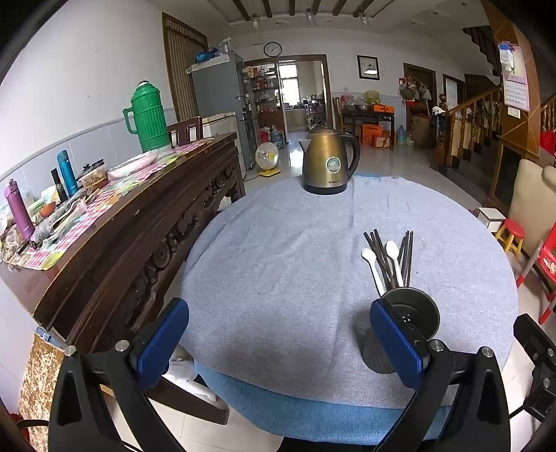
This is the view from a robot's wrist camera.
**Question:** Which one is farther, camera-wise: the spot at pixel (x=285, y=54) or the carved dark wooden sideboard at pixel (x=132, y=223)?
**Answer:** The spot at pixel (x=285, y=54)

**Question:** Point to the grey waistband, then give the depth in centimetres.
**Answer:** I don't see any grey waistband in this image.

